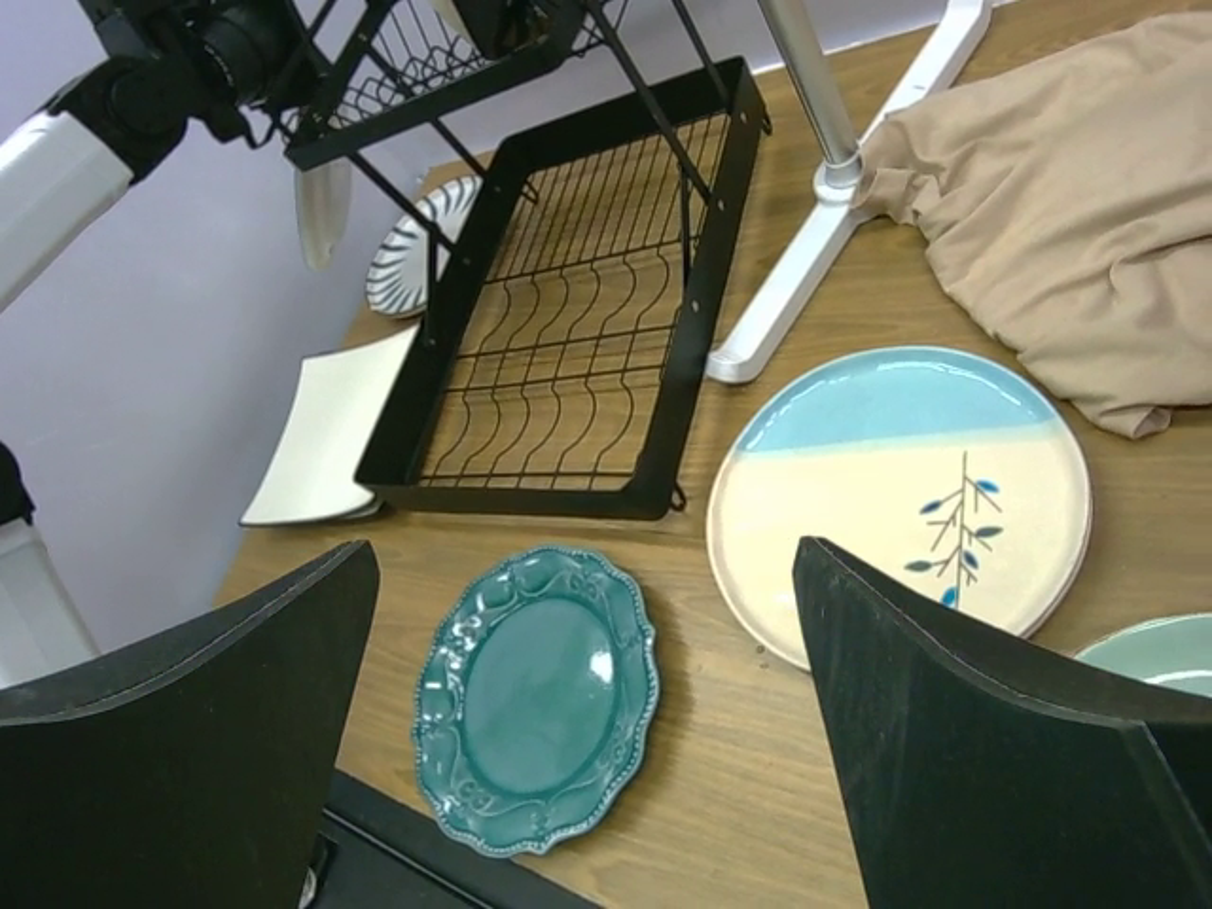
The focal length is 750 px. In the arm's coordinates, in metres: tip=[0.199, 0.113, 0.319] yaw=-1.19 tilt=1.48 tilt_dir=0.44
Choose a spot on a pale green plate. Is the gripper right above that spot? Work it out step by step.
Pale green plate: at (1167, 652)
Spot straight below the gripper: (921, 786)
Gap right in the picture ≈ 0.118 m
Gap up in the picture ≈ 0.042 m
Picture right, in the arm's axes = (cos(yaw), sin(yaw)) = (cos(-1.19), sin(-1.19)) = (0.372, -0.928)
Picture up, in the arm's axes = (-sin(yaw), cos(yaw)) = (0.928, 0.372)
Move = gap right × picture right + gap up × picture up = 0.118 × (0.372, -0.928) + 0.042 × (0.928, 0.372) = (0.083, -0.094) m
Target = tip + move = (0.199, 0.113) + (0.083, -0.094) = (0.282, 0.019) m
Length of the move = √(0.083² + (-0.094)²) = 0.125 m
Lined up (within 0.02 m)? 0.125 ≥ 0.02, so no
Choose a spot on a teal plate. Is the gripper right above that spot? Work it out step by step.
Teal plate: at (536, 690)
Spot straight below the gripper: (921, 786)
Gap right in the picture ≈ -0.239 m
Gap up in the picture ≈ 0.087 m
Picture right, in the arm's axes = (cos(yaw), sin(yaw)) = (cos(-1.19), sin(-1.19)) = (0.372, -0.928)
Picture up, in the arm's axes = (-sin(yaw), cos(yaw)) = (0.928, 0.372)
Move = gap right × picture right + gap up × picture up = -0.239 × (0.372, -0.928) + 0.087 × (0.928, 0.372) = (-0.008, 0.254) m
Target = tip + move = (0.199, 0.113) + (-0.008, 0.254) = (0.191, 0.367) m
Length of the move = √((-0.008)² + 0.254²) = 0.254 m
Lined up (within 0.02 m)? 0.254 ≥ 0.02, so no
